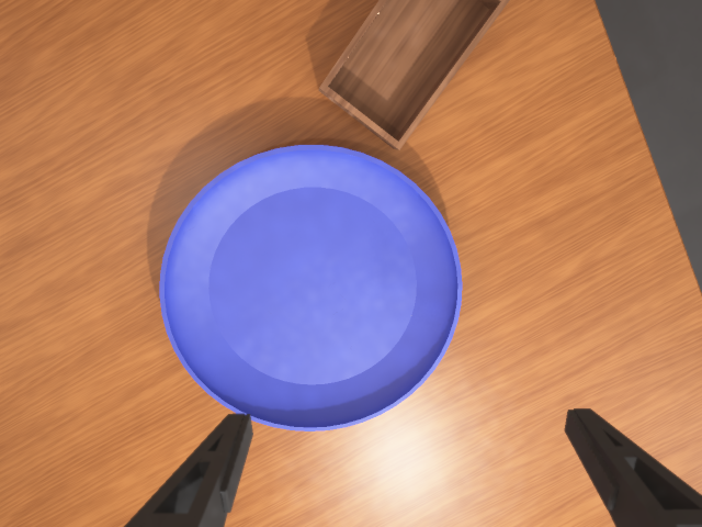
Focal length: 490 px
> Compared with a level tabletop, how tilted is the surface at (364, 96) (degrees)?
0
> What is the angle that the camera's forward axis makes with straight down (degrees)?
16
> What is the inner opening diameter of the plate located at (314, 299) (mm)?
176
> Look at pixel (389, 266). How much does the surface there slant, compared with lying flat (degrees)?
0
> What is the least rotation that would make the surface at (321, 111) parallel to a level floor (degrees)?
0
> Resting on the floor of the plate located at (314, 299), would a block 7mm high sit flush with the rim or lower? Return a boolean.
True
